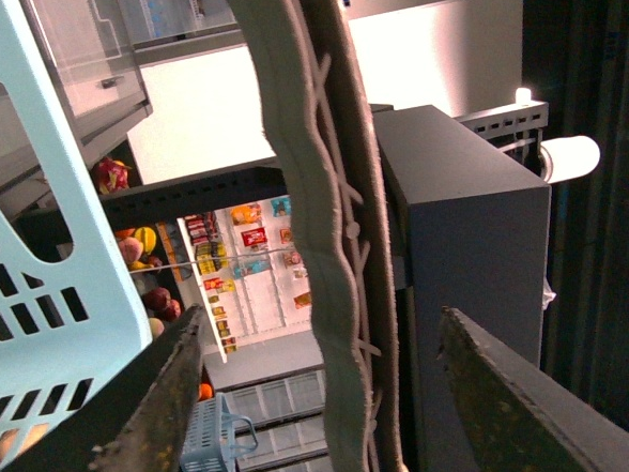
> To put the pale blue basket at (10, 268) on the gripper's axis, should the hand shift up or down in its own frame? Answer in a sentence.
Move down.
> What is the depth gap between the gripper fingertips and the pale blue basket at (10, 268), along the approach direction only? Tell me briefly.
Still 115 mm.
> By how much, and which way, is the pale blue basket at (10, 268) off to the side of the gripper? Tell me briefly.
161 mm to the left, more or less.
